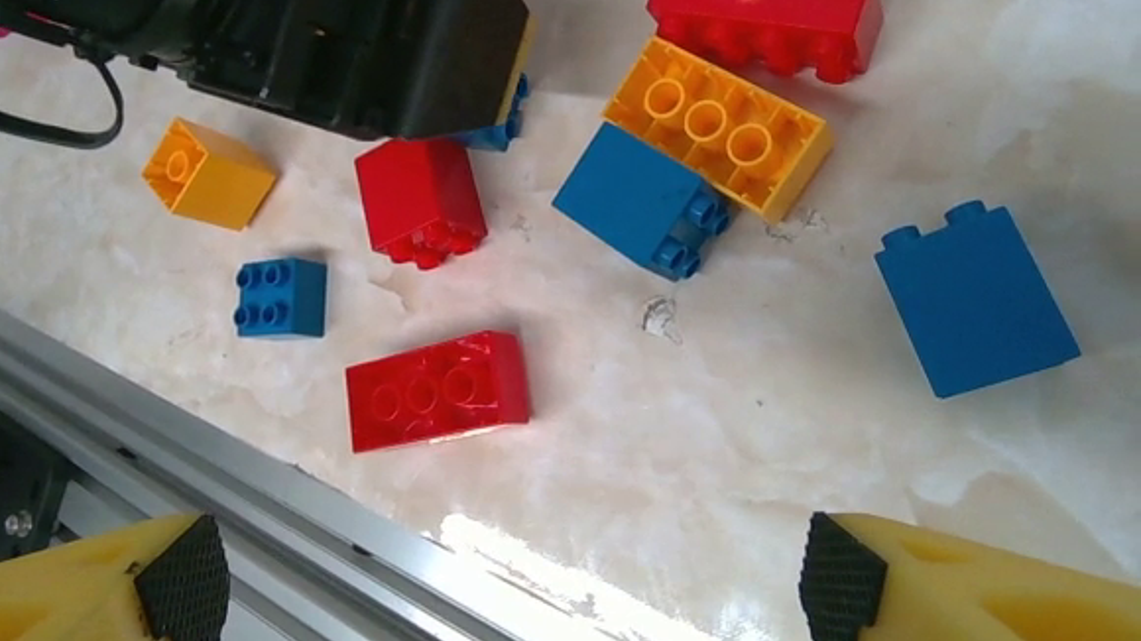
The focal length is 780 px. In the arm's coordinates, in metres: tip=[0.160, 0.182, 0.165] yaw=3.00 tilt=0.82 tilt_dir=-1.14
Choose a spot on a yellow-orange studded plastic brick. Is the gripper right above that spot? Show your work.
Yellow-orange studded plastic brick: pixel (750, 142)
Where the gripper would land: (784, 477)
Offset right in the picture ≈ 0.001 m
Offset up in the picture ≈ 0.098 m
Picture right, in the arm's axes = (cos(yaw), sin(yaw)) = (cos(3.00), sin(3.00)) = (-0.990, 0.141)
Picture up, in the arm's axes = (-sin(yaw), cos(yaw)) = (-0.141, -0.990)
Move = offset right · picture right + offset up · picture up = 0.001 · (-0.990, 0.141) + 0.098 · (-0.141, -0.990) = (-0.015, -0.097) m
New position = tip + move = (0.160, 0.182) + (-0.015, -0.097) = (0.145, 0.085) m
Distance to move = √((-0.015)² + (-0.097)²) = 0.098 m
Lined up (within 0.02 m)? 0.098 ≥ 0.02, so no
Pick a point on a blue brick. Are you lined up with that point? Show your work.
Blue brick: pixel (986, 325)
Where the gripper would land: (784, 477)
Offset right in the picture ≈ 0.055 m
Offset up in the picture ≈ 0.038 m
Picture right, in the arm's axes = (cos(yaw), sin(yaw)) = (cos(3.00), sin(3.00)) = (-0.990, 0.141)
Picture up, in the arm's axes = (-sin(yaw), cos(yaw)) = (-0.141, -0.990)
Move = offset right · picture right + offset up · picture up = 0.055 · (-0.990, 0.141) + 0.038 · (-0.141, -0.990) = (-0.060, -0.030) m
New position = tip + move = (0.160, 0.182) + (-0.060, -0.030) = (0.100, 0.152) m
Distance to move = √((-0.060)² + (-0.030)²) = 0.067 m
Lined up (within 0.02 m)? 0.067 ≥ 0.02, so no
